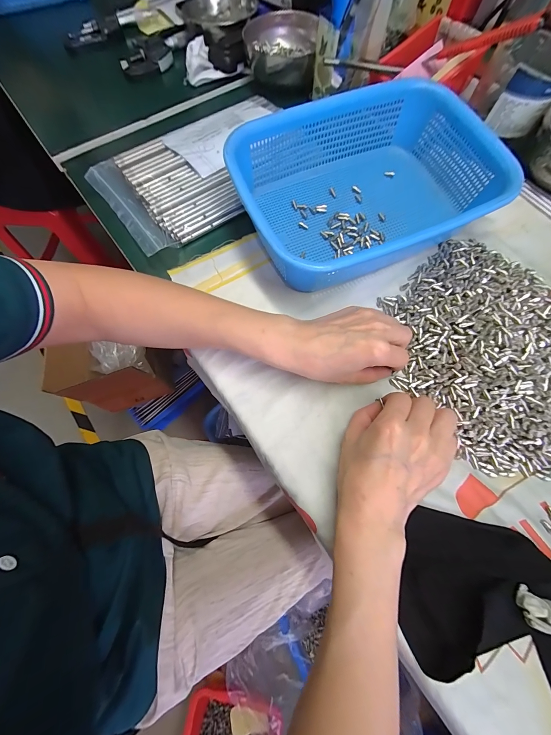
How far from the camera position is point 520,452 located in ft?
0.831

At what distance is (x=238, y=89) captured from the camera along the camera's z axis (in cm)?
47.5

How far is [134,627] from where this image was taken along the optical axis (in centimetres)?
31.3

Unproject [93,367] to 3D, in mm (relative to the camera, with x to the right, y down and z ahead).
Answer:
(-477, 1, 730)

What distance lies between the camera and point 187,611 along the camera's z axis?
0.345 m

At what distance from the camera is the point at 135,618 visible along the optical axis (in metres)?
0.317

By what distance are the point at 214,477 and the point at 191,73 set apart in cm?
65.6

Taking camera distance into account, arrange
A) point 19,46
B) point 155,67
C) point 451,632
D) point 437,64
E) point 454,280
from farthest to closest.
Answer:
point 19,46 → point 155,67 → point 437,64 → point 454,280 → point 451,632

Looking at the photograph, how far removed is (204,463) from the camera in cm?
44.7

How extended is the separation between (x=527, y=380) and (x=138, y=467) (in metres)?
0.471

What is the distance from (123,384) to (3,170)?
0.644 meters

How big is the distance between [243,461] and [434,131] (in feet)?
1.760

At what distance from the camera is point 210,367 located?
29.2 centimetres

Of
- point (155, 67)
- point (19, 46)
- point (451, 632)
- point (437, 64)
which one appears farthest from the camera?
point (19, 46)

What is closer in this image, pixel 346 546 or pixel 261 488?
pixel 346 546

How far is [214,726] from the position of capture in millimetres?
710

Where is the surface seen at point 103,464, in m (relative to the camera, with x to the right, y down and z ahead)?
(-0.231, 0.130, 0.372)

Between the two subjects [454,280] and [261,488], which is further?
[261,488]

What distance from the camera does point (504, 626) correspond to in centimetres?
21.3

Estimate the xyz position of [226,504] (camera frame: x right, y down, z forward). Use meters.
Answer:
(-0.078, 0.217, 0.440)

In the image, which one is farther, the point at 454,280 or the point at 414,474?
the point at 454,280

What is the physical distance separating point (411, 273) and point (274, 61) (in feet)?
1.303

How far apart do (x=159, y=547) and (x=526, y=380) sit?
0.462 meters
